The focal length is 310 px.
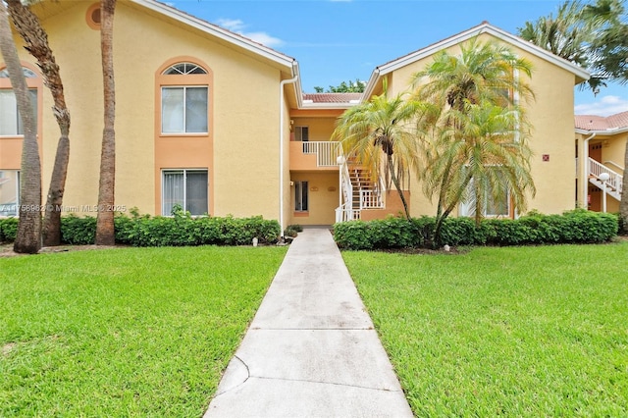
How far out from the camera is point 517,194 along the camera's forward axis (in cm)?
785

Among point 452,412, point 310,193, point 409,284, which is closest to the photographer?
point 452,412

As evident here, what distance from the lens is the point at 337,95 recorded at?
19.8m

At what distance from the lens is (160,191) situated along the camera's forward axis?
11461 mm

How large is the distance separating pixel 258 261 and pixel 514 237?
8427mm

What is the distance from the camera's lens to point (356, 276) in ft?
21.8

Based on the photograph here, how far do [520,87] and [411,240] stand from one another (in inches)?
230

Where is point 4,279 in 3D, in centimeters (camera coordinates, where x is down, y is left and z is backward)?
(143, 631, -633)

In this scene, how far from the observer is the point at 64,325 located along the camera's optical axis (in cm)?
414

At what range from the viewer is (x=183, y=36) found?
11359mm

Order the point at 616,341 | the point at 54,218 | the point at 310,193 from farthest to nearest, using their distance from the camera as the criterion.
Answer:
the point at 310,193 → the point at 54,218 → the point at 616,341

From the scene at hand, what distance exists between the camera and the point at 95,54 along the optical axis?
1141 cm

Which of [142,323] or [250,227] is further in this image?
[250,227]

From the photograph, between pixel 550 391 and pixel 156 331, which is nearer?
pixel 550 391

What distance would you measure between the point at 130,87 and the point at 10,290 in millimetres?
8344

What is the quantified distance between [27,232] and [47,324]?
6.92 m

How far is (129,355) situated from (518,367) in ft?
13.3

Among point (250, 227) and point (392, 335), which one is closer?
point (392, 335)

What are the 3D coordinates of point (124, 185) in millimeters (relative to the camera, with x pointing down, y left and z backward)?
(-849, 6994, -11438)

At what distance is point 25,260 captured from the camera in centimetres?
807

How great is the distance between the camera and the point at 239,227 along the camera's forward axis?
35.0 ft

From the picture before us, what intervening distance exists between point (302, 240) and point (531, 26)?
61.8 feet

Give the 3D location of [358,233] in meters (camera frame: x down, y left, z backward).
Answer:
(0.74, -1.37, -9.55)
